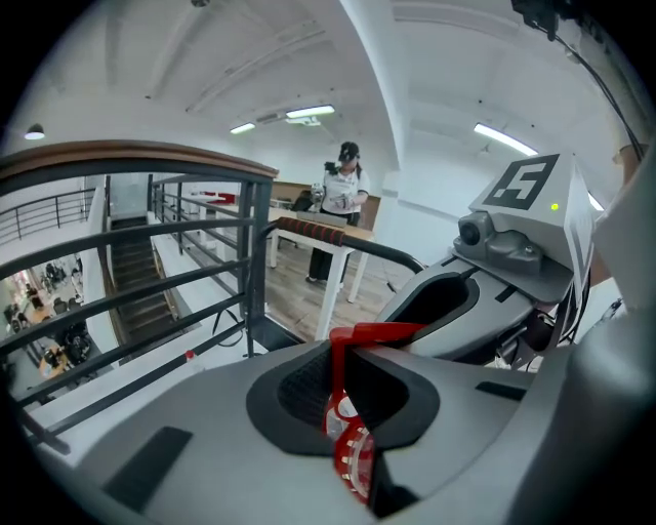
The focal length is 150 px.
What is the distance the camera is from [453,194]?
2.98 m

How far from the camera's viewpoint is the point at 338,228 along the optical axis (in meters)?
1.13

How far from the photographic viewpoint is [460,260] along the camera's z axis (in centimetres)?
11.7

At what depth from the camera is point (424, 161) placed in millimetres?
3053

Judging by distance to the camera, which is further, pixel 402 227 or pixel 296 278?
pixel 402 227

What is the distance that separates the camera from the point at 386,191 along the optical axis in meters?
3.58

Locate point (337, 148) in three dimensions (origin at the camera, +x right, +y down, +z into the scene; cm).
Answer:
(7.9, -333.3, 388.8)

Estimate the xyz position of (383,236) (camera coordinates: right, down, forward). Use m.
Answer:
(1.270, -0.711, 3.914)

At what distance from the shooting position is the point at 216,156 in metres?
0.37

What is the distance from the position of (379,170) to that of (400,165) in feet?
2.37

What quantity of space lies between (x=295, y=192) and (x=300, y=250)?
117.92 inches

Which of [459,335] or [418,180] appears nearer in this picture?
[459,335]

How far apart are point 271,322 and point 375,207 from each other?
4.12m

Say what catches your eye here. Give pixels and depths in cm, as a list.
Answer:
- red handle (377, 333): 8.6 cm

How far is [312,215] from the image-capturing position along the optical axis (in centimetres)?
117.7

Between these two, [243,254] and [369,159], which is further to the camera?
[369,159]

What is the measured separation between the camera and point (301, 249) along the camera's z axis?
2.96 metres

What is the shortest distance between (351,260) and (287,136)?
16.342 ft
